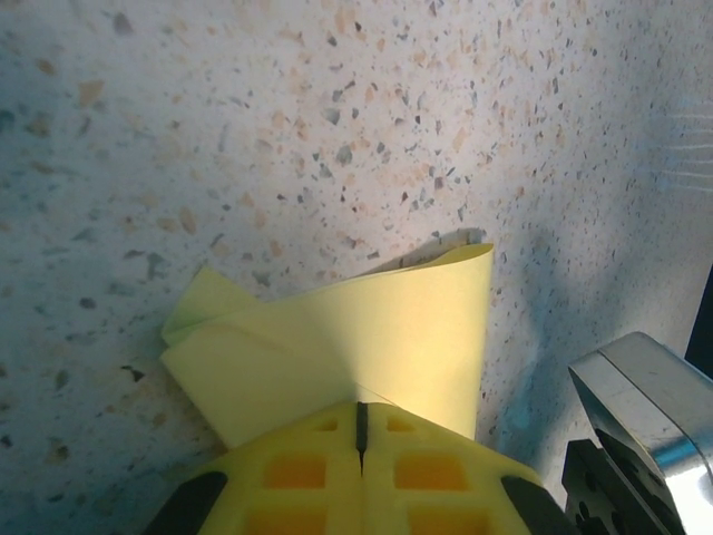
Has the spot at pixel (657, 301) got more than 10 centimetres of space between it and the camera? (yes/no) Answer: Yes.
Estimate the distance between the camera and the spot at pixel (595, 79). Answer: 14.4 centimetres.
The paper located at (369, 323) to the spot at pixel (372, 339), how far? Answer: 0.4 centimetres.
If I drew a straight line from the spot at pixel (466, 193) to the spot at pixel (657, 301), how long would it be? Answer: 28.5 centimetres.
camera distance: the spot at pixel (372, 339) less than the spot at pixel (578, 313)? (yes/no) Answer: Yes.
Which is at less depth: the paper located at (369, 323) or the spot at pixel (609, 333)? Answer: The paper located at (369, 323).
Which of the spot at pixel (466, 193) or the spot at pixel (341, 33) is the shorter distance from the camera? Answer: The spot at pixel (341, 33).
